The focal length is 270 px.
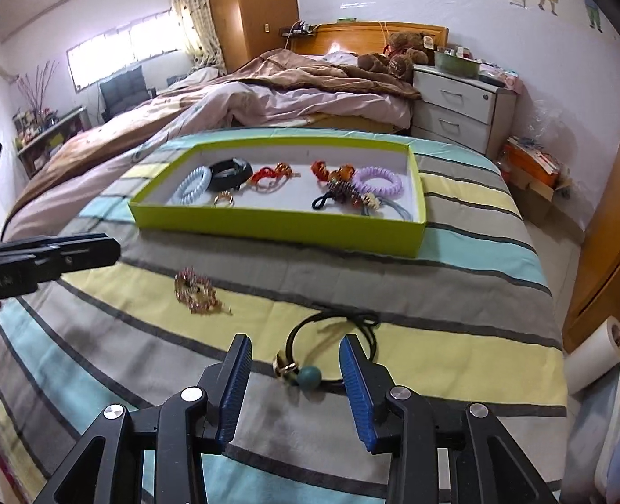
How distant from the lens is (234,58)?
6.593ft

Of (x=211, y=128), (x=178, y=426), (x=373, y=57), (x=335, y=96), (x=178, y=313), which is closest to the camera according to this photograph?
(x=178, y=426)

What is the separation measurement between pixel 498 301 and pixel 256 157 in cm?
30.7

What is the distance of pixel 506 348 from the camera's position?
0.134 meters

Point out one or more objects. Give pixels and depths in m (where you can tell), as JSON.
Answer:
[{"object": "lime-green tray", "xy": [278, 230], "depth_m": 0.208}, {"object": "teal bead", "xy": [311, 375], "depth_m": 0.128}, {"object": "purple coil band", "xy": [379, 180]}]

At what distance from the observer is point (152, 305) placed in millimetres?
178

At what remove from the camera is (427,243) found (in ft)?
0.675

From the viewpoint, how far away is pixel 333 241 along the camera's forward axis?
0.666 ft

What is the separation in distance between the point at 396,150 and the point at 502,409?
0.269 metres

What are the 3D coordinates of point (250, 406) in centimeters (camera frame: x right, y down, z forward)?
(-3.1, 8.2, 12.5)

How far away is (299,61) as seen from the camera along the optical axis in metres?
1.527

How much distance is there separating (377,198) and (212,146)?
0.760ft

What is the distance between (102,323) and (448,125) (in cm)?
126.9

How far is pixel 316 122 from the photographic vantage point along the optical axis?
2.923 ft

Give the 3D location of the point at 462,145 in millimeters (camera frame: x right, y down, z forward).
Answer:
(661, -472, 973)

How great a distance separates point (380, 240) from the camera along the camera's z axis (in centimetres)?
19.2

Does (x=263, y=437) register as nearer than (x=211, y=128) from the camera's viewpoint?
Yes

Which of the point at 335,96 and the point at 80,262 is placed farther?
the point at 335,96
